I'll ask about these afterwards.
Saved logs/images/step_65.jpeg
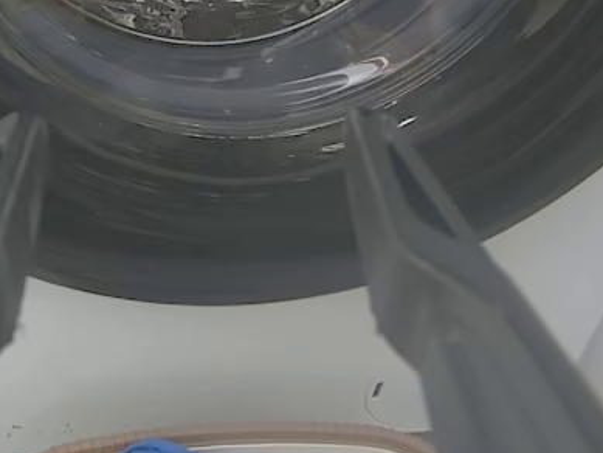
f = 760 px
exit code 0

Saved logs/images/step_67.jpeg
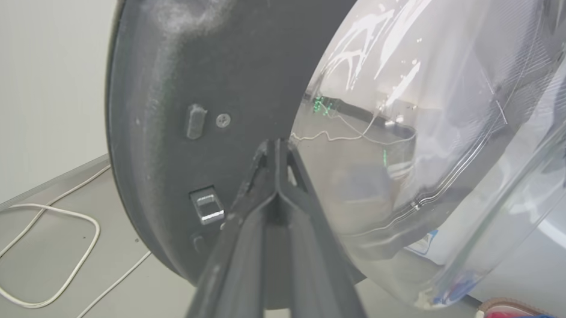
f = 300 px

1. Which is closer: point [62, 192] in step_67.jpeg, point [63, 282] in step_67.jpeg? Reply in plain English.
Point [63, 282] in step_67.jpeg is closer.
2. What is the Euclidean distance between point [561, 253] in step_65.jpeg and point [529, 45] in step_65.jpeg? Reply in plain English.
Just about 19.7 cm.
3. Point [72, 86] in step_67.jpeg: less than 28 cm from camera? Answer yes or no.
No.
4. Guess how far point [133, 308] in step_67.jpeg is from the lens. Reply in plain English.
Looks like 60.5 cm.
